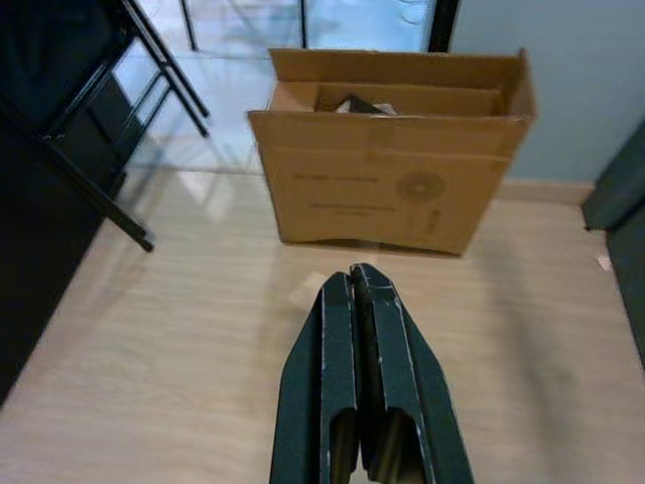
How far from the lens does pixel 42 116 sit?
2.424 ft

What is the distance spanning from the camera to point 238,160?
111.1cm

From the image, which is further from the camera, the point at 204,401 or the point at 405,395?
the point at 204,401

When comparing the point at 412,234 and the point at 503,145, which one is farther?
the point at 412,234

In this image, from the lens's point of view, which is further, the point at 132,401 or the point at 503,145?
the point at 132,401

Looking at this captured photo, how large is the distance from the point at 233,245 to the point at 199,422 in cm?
38.4

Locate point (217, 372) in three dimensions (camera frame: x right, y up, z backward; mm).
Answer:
(-215, -259, -816)

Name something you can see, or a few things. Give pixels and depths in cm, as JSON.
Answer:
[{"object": "wooden floor", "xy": [182, 383], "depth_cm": 80.9}]

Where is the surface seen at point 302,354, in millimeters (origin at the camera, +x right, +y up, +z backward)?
(-4, -21, -75)

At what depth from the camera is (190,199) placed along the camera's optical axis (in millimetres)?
1041

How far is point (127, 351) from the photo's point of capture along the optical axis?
33.30 inches

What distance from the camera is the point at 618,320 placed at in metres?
0.840

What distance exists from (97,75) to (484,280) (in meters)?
0.911

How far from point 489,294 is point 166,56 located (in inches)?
36.05

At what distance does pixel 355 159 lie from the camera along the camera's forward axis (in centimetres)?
68.2

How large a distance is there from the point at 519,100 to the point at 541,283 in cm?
42.3

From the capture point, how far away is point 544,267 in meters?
0.903

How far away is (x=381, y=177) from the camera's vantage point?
71.5cm
